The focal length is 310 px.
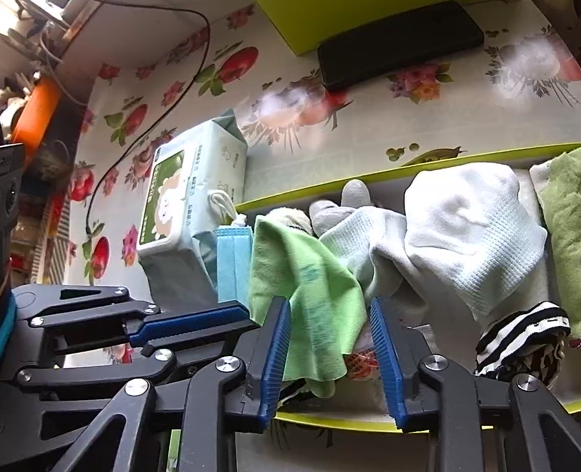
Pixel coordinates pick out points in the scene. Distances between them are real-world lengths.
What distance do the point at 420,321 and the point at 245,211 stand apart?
0.495ft

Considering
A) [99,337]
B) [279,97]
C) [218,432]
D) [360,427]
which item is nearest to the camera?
[218,432]

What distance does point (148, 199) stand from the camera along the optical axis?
10.20 inches

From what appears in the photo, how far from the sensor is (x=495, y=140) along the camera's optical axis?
0.180 metres

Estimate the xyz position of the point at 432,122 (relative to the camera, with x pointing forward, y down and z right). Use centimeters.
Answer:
(21.0, -8.8, 10.8)

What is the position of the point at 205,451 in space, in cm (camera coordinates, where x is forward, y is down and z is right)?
(5.3, 4.6, -2.0)

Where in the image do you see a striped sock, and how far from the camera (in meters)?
(525, 335), 0.102 meters

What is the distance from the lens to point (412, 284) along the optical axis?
0.497ft

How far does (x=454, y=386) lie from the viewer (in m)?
0.065

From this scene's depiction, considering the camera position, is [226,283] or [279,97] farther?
[279,97]

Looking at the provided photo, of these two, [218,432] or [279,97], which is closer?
[218,432]

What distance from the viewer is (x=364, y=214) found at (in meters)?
0.168

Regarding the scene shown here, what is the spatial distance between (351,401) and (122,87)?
66.8 centimetres

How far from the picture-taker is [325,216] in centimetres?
18.6

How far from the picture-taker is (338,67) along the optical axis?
0.865 ft

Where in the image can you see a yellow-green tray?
[480,156]

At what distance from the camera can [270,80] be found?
0.322 m

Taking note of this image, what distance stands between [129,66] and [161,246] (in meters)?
0.531

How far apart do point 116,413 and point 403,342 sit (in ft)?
0.284

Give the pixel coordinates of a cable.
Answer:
(208, 42)
